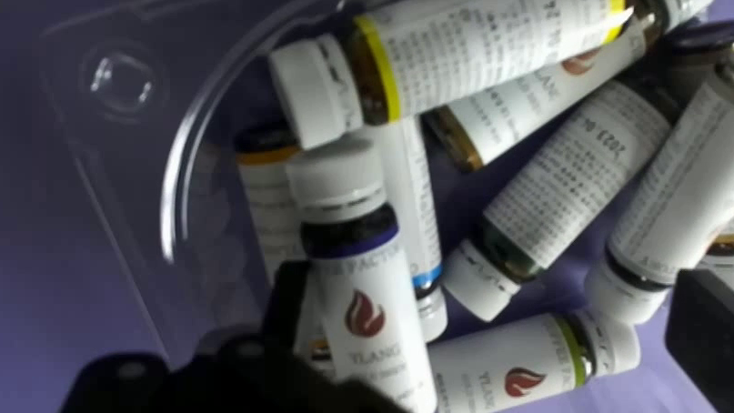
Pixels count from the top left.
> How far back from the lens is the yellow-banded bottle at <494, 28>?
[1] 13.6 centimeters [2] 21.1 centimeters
1
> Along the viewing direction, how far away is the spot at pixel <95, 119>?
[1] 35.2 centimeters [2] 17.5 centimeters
2
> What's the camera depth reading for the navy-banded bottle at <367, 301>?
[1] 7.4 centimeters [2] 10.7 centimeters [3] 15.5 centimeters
3
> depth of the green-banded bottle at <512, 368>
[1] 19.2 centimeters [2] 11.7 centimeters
1
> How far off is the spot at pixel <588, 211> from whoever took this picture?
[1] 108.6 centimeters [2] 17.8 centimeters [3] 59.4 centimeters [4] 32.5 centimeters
2
